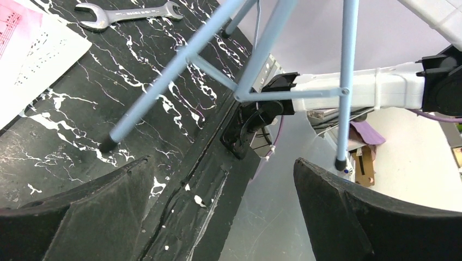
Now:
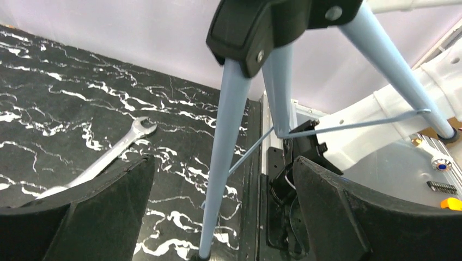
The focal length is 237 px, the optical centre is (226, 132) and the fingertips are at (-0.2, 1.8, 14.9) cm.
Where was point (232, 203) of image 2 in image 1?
[210, 102]
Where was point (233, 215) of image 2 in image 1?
[208, 109]
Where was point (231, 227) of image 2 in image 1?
[202, 115]
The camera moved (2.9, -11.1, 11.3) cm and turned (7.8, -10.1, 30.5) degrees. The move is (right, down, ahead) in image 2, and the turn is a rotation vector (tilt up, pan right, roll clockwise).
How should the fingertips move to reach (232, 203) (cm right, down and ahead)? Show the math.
Match in image 1: (210, 102)
Lens distortion: small
With the camera's turn undone = (210, 102) rotated by (-7.8, 10.1, -30.5) degrees = (245, 134)
Shift in y = 134 - 203 = -69 px
Pixels from centre = 134 - 132 = 2 px
Depth = (focal length * move down - pixels from centre * move ahead) / shift = (237 * (-11.1) - 2 * 11.3) / (-69) = (-2630.7 - 22.6) / (-69) = -2653.3 / (-69) = 38.5 cm
Right of the camera = (x - centre x) * depth / focal length = (232 - 226) * 38.5 / 237 = 1.0 cm
Down from the camera = (y - centre y) * depth / focal length = (203 - 132) * 38.5 / 237 = 11.5 cm
From the fingertips = (right, down, depth) - fingertips = (1.0, 11.5, 38.5) - (-0.2, 1.8, 14.9) = (1.2, 9.7, 23.6) cm
Is that point where the fingertips would close? no
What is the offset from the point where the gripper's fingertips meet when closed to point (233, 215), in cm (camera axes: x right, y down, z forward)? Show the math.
Match in image 1: (208, 109)
Lens distortion: small
With the camera's turn undone = (208, 109) rotated by (-7.8, 10.1, -30.5) degrees = (247, 141)
Shift in y = 141 - 215 = -74 px
Pixels from centre = 141 - 132 = 9 px
Depth = (focal length * move down - pixels from centre * move ahead) / shift = (237 * (-11.1) - 9 * 11.3) / (-74) = (-2630.7 - 101.7) / (-74) = -2732.4 / (-74) = 36.9 cm
Right of the camera = (x - centre x) * depth / focal length = (233 - 226) * 36.9 / 237 = 1.1 cm
Down from the camera = (y - centre y) * depth / focal length = (215 - 132) * 36.9 / 237 = 12.9 cm
From the fingertips = (right, down, depth) - fingertips = (1.1, 12.9, 36.9) - (-0.2, 1.8, 14.9) = (1.3, 11.1, 22.0) cm
Is that point where the fingertips would close? no
